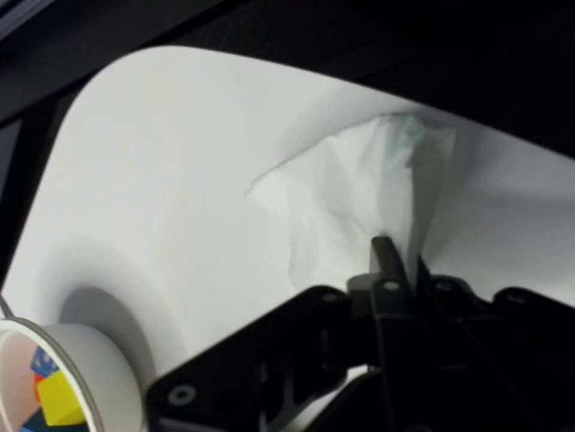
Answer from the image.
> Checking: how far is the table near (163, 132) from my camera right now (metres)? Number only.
0.291
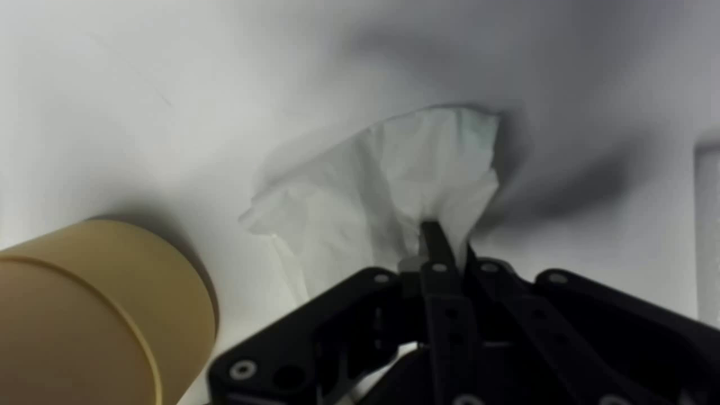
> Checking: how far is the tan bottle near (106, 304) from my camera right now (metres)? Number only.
0.145
